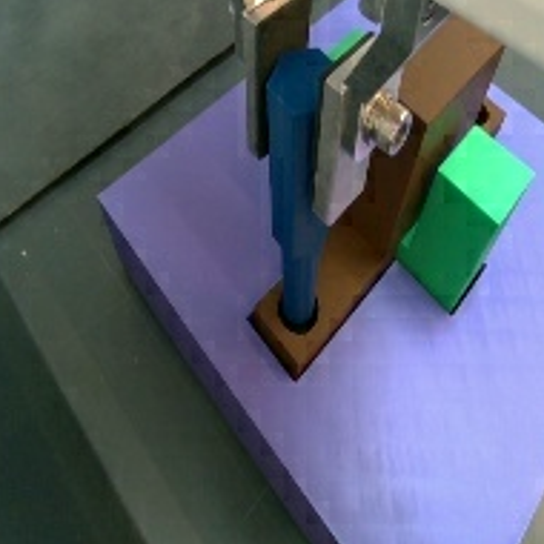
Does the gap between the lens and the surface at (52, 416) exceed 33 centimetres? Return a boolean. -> false
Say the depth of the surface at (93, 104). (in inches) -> The depth of the surface at (93, 104) is 12.6 inches.
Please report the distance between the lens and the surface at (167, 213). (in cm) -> Looking through the camera, the surface at (167, 213) is about 24.2 centimetres away.
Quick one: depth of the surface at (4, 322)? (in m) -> The camera is separated from the surface at (4, 322) by 0.250 metres.
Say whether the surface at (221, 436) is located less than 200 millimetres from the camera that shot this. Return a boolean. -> false
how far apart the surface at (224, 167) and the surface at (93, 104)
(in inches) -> The surface at (224, 167) and the surface at (93, 104) sit about 5.1 inches from each other.
